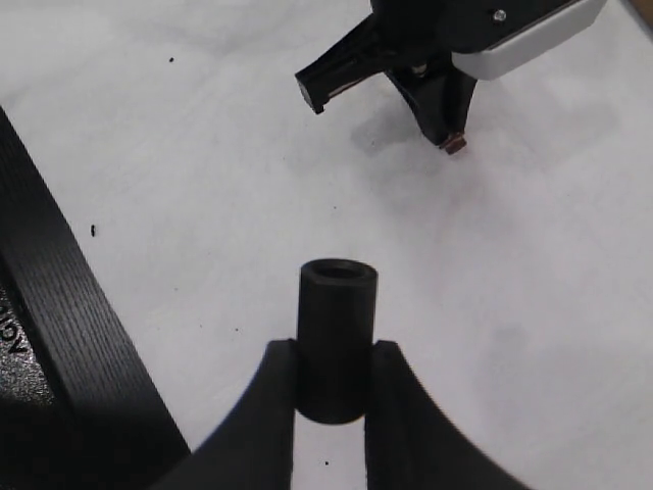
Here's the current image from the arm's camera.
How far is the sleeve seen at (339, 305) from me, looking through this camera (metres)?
0.104 m

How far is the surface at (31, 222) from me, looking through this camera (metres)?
0.341 m

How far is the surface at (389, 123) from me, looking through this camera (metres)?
0.366 m

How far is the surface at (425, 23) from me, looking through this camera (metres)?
0.228 m

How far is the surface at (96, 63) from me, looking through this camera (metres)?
0.372 m

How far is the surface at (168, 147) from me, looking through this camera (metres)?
0.360 m

